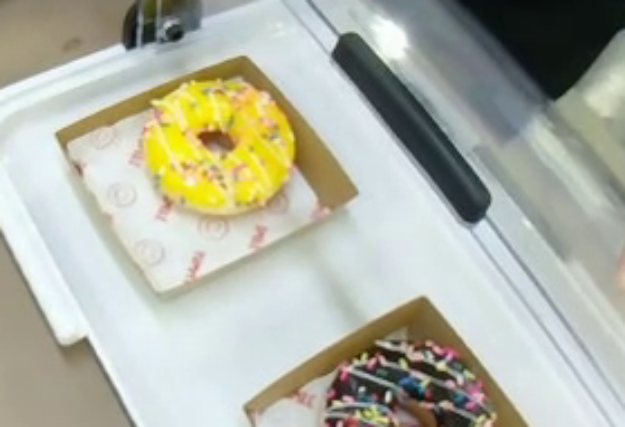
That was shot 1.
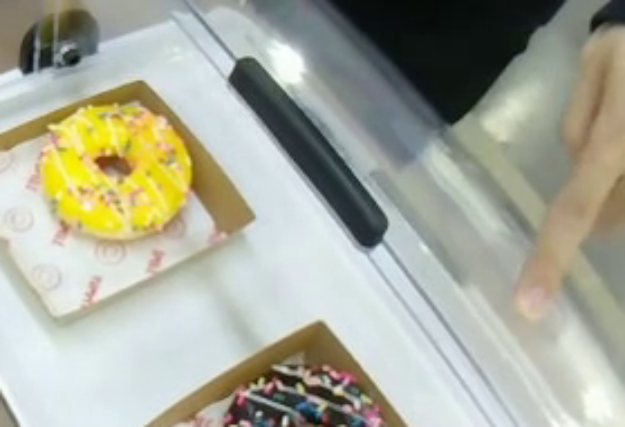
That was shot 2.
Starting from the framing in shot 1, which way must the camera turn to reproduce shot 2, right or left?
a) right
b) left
a)
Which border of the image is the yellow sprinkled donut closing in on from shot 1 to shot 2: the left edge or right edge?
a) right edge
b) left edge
b)
